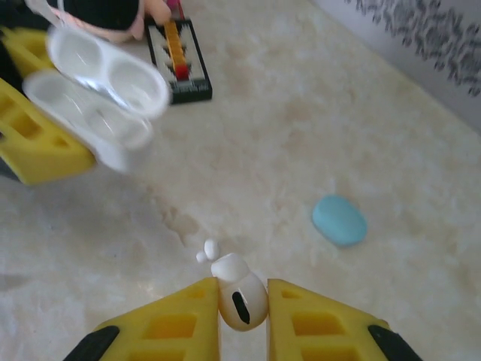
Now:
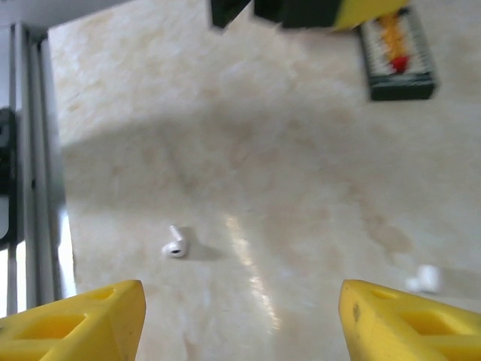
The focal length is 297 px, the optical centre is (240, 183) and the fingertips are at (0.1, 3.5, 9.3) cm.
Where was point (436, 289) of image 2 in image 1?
[214, 256]
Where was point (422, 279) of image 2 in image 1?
[204, 251]
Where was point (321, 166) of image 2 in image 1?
[120, 173]
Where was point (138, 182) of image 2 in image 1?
out of view
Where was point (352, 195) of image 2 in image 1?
[150, 194]
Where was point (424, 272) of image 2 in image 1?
[205, 246]
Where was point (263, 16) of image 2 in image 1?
out of view
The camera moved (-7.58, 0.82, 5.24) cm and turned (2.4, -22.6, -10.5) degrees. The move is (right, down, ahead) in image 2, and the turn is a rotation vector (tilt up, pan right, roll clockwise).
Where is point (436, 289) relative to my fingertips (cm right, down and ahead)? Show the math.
Same point in image 1: (214, 256)
Lens distortion: small
Without the rotation = (214, 256) rotated by (-2.4, 22.6, 10.5) degrees = (319, 277)
Shift in x = 319 - 436 = -117 px
Pixels from centre = 319 - 240 = 79 px
Depth = (focal length · move right - pixels from centre · move ahead) / shift = (297 · (-7.58) - 79 · 5.24) / (-117) = (-2251.26 - 413.96) / (-117) = -2665.22 / (-117) = 22.8 cm
Right of the camera ≈ 15.3 cm
Down from the camera ≈ 8.2 cm
Offset = (right, down, depth) - fingertips = (15.3, 8.2, 22.8) - (0.1, 3.5, 9.3) = (15.2, 4.7, 13.5) cm
Between the fingers? no
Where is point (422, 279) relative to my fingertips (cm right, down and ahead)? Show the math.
Same point in image 1: (204, 251)
Lens distortion: small
Without the rotation = (204, 251) rotated by (-2.4, 22.6, 10.5) degrees = (309, 269)
Shift in x = 309 - 422 = -113 px
Pixels from centre = 309 - 240 = 69 px
Depth = (focal length · move right - pixels from centre · move ahead) / shift = (297 · (-7.58) - 69 · 5.24) / (-113) = (-2251.26 - 361.56) / (-113) = -2612.82 / (-113) = 23.1 cm
Right of the camera ≈ 14.4 cm
Down from the camera ≈ 7.6 cm
Offset = (right, down, depth) - fingertips = (14.4, 7.6, 23.1) - (0.1, 3.5, 9.3) = (14.3, 4.1, 13.8) cm
Between the fingers? no
